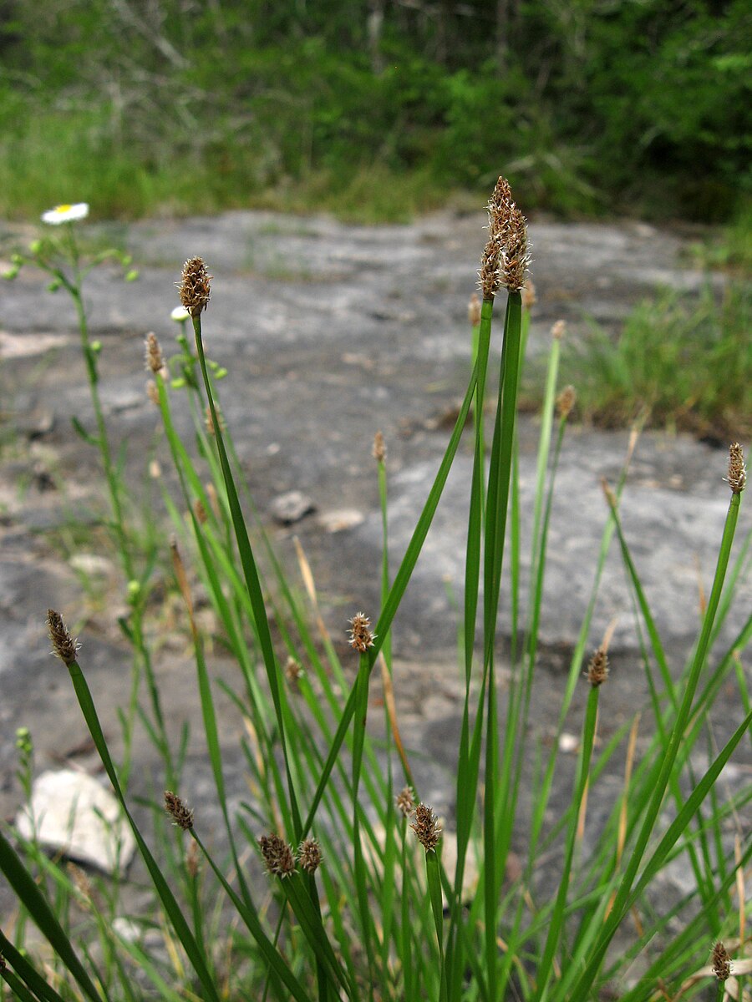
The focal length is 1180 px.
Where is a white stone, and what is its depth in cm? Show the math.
Pixel: (77, 820)
Opposite edges: (32, 790), (131, 856)
Size in the image = √((131 - 32)² + (856 - 790)²) = 119 px
Actual size ≈ 7.1 cm
Depth = focal length × actual size / size in the image = 1180 × 7.1 / 119 = 70.4 cm
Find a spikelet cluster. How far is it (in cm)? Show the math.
Pixel: (503, 245)
Opposite edges: (492, 297), (505, 179)
Size in the image = √((505 - 492)² + (297 - 179)²) = 119 px
Actual size ≈ 3.3 cm
Depth = focal length × actual size / size in the image = 1180 × 3.3 / 119 = 32.7 cm
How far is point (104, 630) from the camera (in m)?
0.91
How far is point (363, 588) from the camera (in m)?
0.96
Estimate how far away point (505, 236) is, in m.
0.32
